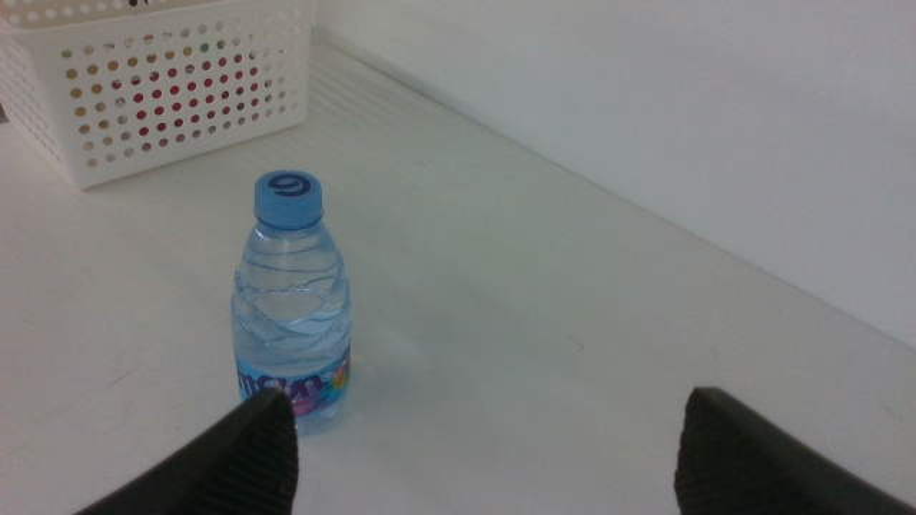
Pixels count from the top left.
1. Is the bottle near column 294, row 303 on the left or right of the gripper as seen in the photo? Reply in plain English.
Should be left.
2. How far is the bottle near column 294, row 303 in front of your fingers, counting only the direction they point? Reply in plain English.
Still 0.191m.
